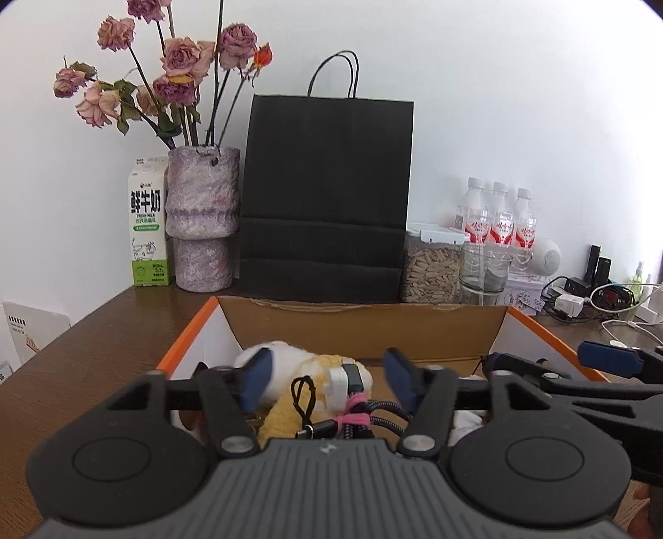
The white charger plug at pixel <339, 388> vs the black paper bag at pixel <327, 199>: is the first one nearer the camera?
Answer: Yes.
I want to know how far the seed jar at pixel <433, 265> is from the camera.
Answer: Approximately 489mm.
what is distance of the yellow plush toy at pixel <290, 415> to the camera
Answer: It's roughly 177mm from the lens.
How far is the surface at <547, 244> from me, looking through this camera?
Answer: It's roughly 540mm from the lens.
